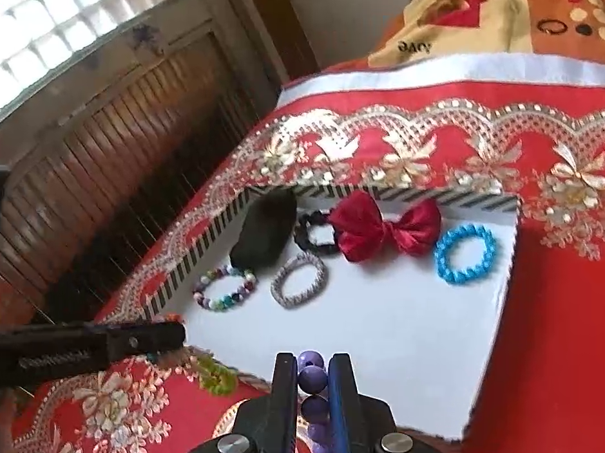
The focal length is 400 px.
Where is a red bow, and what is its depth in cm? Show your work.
Position in the image: (359, 226)
Edge pixels: (334, 228), (441, 217)
Apparent size = √((441 - 334)² + (228 - 217)²) = 108 px
Actual size ≈ 10.6 cm
Distance = focal length · actual size / apparent size = 400 · 10.6 / 108 = 39.3 cm
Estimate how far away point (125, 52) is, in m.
0.572
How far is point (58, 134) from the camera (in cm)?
51.4
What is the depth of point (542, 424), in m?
0.216
